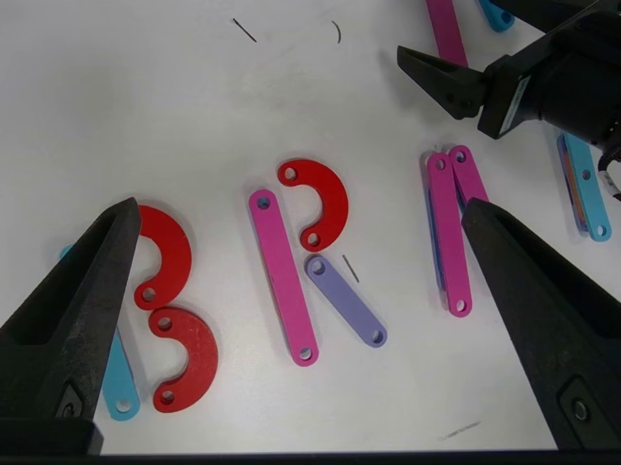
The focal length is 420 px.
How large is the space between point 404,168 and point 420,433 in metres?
0.21

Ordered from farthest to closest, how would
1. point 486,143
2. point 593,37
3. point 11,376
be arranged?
point 486,143
point 593,37
point 11,376

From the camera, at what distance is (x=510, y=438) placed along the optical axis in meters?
0.37

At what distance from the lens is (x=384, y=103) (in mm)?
330

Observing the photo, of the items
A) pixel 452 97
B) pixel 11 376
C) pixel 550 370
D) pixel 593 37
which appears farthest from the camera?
pixel 452 97

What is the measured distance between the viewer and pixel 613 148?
25.9cm

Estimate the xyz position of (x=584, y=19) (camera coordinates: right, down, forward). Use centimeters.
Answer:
(15.9, -12.4, 25.6)

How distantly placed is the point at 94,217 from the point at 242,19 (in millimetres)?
174

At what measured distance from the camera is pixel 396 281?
1.101 ft

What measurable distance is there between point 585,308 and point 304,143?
0.24 meters

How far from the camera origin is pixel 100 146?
266 mm

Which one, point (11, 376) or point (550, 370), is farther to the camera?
point (550, 370)

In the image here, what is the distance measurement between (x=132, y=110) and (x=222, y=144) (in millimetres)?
65

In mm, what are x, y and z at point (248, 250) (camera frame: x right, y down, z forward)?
(-45, 13, 298)

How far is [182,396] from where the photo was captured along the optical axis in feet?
0.91

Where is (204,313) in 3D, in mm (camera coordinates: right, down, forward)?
(-75, 57, 288)

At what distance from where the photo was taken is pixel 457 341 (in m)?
0.35

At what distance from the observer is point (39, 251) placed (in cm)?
25.5

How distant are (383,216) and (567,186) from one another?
180mm

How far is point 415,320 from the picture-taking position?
13.42 inches

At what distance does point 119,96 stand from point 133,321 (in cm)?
15.3

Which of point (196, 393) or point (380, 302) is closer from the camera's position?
point (196, 393)

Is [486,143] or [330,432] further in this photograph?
[486,143]
